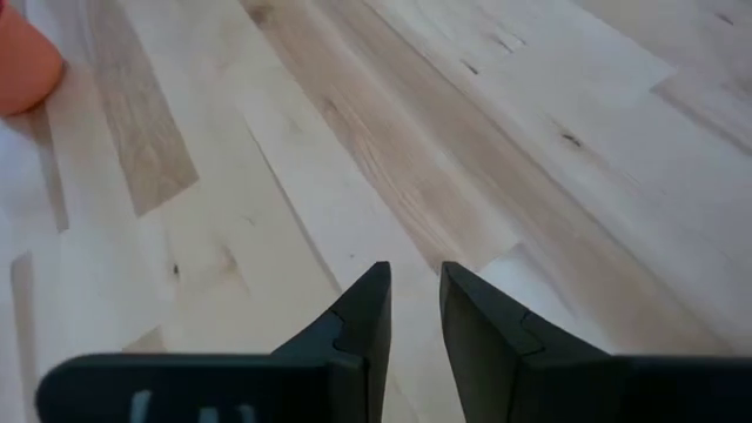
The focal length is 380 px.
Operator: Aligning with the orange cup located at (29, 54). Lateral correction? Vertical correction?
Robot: 0.281 m to the left; 0.069 m up
